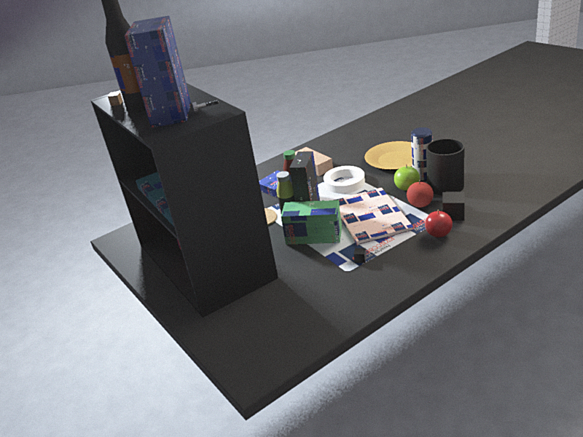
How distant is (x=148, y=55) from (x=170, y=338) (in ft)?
4.348

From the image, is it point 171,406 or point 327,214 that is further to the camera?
point 171,406

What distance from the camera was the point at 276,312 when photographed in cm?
118.8

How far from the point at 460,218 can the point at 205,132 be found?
64.9cm

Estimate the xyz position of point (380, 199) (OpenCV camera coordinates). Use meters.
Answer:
(0.223, -0.049, 1.478)

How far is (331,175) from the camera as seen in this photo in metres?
1.602

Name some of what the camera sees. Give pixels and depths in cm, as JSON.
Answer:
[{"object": "book", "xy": [372, 216], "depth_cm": 141.5}, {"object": "cube", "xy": [115, 98], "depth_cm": 121.0}, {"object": "can", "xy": [420, 150], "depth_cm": 149.1}, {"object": "plate", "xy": [390, 155], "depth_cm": 168.4}]

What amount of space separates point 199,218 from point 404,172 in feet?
1.981

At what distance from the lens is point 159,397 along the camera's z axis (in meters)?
1.882

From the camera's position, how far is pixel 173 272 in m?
1.345

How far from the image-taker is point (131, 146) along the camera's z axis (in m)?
1.353

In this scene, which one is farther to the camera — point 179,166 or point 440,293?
point 440,293

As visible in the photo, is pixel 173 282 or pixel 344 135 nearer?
pixel 173 282

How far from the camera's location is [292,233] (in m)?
1.363

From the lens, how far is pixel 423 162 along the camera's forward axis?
1509 mm

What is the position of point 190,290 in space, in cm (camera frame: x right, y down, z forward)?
(-22.0, 15.8, 127.7)

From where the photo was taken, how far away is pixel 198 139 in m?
1.044

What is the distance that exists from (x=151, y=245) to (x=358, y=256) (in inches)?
20.63
